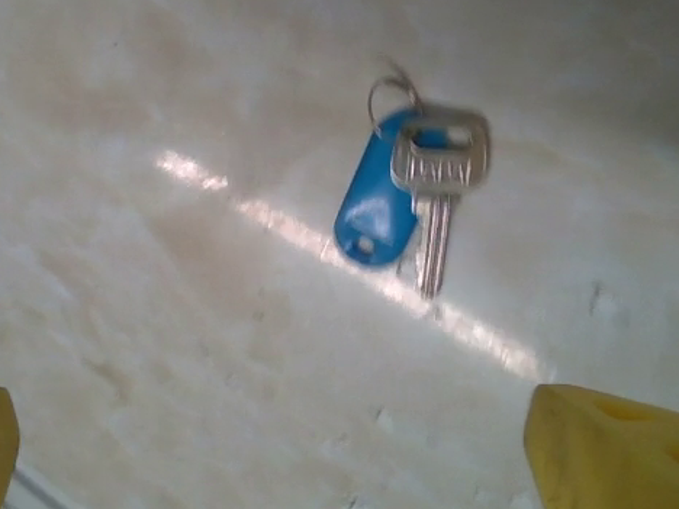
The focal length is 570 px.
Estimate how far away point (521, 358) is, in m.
0.163
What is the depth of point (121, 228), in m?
0.211
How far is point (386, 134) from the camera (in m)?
0.159
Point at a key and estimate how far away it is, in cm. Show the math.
Position in the image: (434, 174)
Edges: (440, 109), (440, 289)
Size in the image = 289 - 109 = 180 px
Actual size ≈ 5.2 cm
Distance = focal length · actual size / size in the image = 570 · 5.2 / 180 = 16.5 cm
